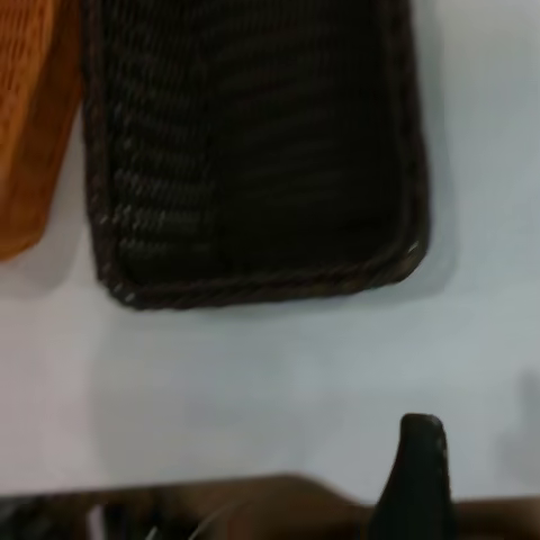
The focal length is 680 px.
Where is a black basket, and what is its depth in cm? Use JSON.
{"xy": [249, 158], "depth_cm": 49.0}
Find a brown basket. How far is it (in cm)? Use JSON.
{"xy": [28, 125], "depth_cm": 47.0}
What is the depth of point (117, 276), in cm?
40.6
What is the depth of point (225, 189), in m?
0.491
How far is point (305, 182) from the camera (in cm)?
47.8
